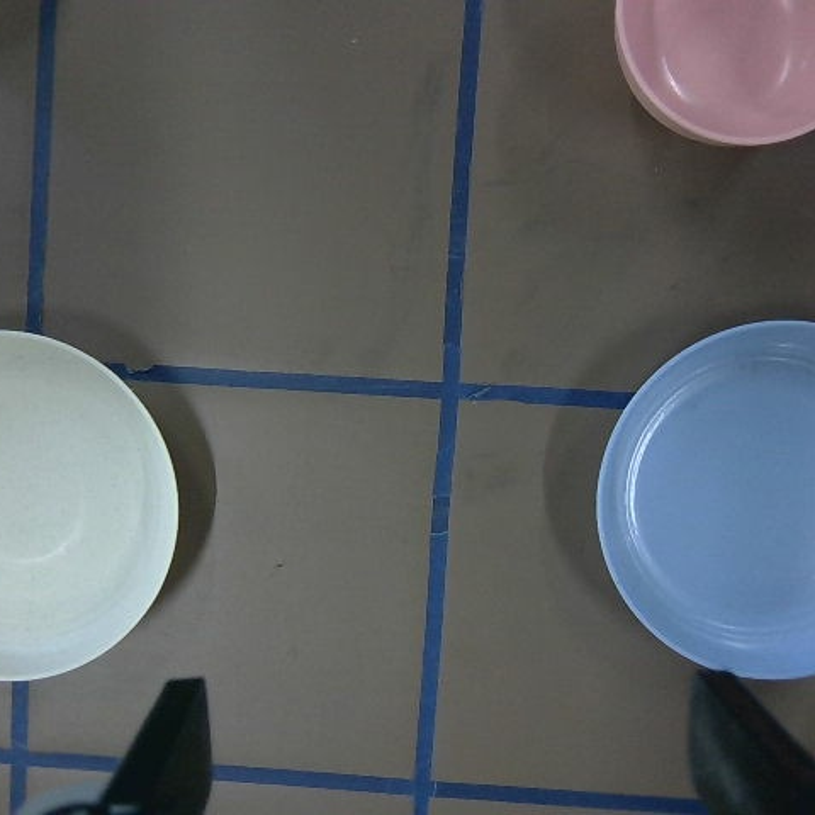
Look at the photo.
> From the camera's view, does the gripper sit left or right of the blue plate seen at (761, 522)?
left
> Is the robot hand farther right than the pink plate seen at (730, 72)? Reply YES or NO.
NO
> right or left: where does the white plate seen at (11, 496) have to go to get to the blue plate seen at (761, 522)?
right
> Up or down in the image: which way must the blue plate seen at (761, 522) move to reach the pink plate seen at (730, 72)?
up
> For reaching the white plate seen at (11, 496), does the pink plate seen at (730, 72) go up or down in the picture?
down
